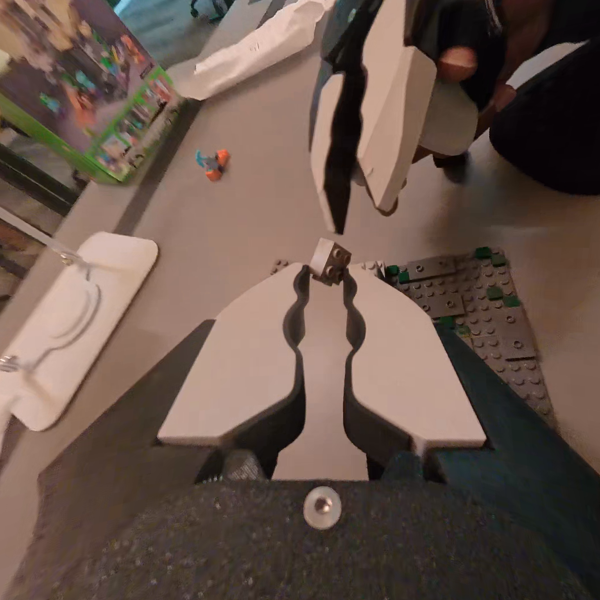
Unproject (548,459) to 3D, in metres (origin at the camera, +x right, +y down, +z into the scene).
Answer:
(0.048, 0.031, 0.057)

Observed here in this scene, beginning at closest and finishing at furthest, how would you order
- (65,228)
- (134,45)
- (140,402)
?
(140,402), (134,45), (65,228)

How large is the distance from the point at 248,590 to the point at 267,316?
6.3cm

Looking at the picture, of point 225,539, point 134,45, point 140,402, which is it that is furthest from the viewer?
point 134,45

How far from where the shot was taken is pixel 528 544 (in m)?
0.044

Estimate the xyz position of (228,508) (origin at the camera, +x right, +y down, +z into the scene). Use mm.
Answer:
(-11, 32, 51)

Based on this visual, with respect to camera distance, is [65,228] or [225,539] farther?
[65,228]

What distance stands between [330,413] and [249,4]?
37.84 inches

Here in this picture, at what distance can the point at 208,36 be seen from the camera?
2736 millimetres

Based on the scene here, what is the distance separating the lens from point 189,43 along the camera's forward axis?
2854 millimetres

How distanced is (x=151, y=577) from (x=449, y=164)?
305 millimetres

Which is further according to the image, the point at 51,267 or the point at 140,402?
the point at 51,267

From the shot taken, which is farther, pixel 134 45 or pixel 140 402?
pixel 134 45

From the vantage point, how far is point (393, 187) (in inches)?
4.59

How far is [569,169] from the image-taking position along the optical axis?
0.651 ft

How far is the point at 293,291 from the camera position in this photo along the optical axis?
4.26 inches

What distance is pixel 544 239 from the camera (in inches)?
7.91

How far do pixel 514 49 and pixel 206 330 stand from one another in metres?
0.222

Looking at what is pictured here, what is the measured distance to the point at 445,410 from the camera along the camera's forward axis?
2.64 inches

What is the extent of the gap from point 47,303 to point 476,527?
0.526m

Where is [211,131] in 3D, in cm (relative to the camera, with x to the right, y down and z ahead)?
(-12.7, -24.9, 46.9)

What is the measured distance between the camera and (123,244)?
16.77 inches

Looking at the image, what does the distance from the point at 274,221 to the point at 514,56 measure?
0.742 feet
